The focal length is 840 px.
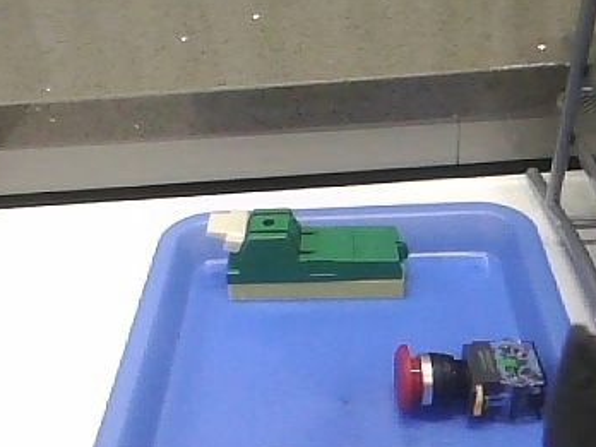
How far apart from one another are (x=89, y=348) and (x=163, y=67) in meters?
0.253

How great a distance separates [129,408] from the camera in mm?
460

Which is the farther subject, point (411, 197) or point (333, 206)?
point (411, 197)

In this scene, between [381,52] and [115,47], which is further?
[115,47]

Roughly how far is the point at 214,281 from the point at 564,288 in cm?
23.3

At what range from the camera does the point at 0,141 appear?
669mm

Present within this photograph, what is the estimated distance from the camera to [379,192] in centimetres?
67.5

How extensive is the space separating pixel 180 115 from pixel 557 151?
0.281 m

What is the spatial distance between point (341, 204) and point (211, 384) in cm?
21.1

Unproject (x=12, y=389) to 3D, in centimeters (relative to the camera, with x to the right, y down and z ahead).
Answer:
(-17.8, 10.3, 52.1)

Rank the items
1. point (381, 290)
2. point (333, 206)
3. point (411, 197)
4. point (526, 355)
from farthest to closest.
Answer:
point (411, 197)
point (333, 206)
point (381, 290)
point (526, 355)

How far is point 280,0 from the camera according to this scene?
79.6 cm

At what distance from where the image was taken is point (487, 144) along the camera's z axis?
0.680 metres

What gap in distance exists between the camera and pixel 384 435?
46.8 cm

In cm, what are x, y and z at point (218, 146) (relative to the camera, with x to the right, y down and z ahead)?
(-6.5, -6.3, 67.9)

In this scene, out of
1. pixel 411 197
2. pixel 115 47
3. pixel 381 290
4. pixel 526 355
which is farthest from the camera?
pixel 115 47

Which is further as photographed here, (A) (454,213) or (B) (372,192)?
(B) (372,192)

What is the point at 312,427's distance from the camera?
47.6cm

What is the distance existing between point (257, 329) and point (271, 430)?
0.087 metres

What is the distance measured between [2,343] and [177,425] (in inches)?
6.05

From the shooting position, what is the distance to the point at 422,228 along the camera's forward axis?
59.4 centimetres

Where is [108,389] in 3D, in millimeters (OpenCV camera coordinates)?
(-116, 102, 515)

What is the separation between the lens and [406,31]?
70.5cm
